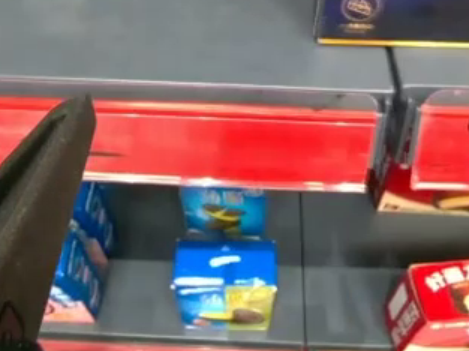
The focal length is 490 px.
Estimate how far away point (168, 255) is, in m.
0.600
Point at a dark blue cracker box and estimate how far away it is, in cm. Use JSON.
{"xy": [225, 270], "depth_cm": 46.5}
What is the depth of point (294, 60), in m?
0.227
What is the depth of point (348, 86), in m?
0.218
